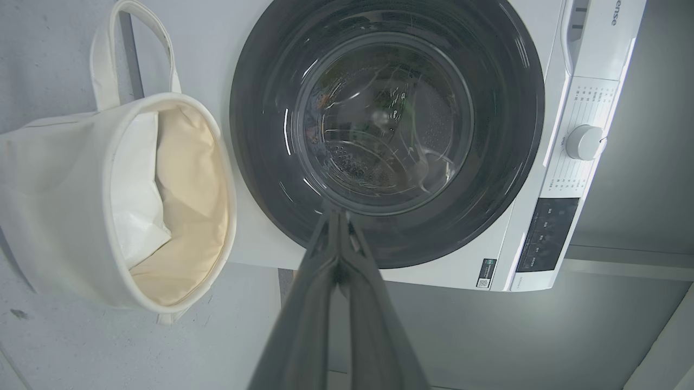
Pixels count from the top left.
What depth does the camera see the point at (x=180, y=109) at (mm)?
429 millimeters
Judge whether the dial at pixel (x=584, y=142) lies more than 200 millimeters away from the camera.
yes
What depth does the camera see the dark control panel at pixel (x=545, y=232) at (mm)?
440 millimeters
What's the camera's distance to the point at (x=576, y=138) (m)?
0.367 meters
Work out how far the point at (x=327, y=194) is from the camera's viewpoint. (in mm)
542 millimeters
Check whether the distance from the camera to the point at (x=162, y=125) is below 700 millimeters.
yes
